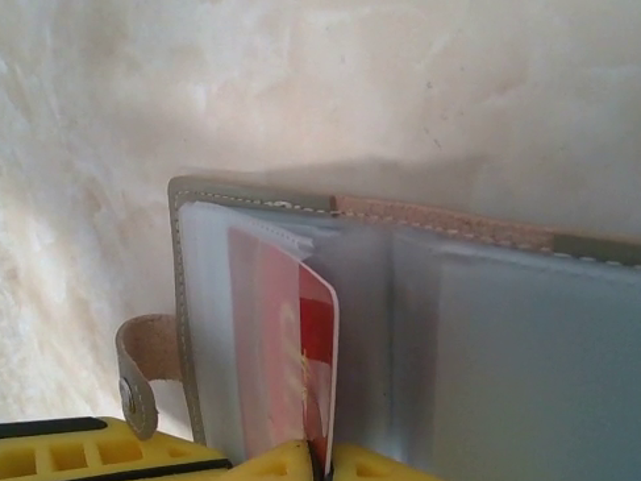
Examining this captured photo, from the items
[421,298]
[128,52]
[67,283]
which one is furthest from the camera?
[67,283]

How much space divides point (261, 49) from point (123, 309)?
110mm

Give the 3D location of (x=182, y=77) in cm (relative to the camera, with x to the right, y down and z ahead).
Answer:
(-3.4, -4.0, 13.0)

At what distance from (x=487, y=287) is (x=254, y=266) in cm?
5.2

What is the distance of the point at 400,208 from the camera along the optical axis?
0.093 meters

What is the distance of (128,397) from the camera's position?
0.136 metres

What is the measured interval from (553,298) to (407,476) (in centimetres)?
3.4

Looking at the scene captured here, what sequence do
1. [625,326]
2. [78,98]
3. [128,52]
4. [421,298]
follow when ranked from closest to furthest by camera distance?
1. [625,326]
2. [421,298]
3. [128,52]
4. [78,98]

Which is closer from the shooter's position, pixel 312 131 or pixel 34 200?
pixel 312 131

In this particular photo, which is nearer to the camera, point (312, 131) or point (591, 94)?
point (591, 94)

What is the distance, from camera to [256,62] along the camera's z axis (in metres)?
0.112

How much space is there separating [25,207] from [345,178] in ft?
0.600

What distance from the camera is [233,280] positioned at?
123mm

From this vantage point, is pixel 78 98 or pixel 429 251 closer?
pixel 429 251

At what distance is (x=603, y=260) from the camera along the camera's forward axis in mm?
71

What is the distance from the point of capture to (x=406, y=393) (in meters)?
0.097

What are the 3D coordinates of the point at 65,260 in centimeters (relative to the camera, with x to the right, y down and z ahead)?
(-10.3, 0.8, 20.7)

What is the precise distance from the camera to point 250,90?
4.51 inches

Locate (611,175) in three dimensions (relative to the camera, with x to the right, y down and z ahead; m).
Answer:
(0.039, -0.009, 0.069)

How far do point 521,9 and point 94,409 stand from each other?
0.725ft

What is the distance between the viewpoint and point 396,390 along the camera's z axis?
0.324ft

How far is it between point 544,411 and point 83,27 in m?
0.161

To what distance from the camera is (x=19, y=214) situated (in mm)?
233
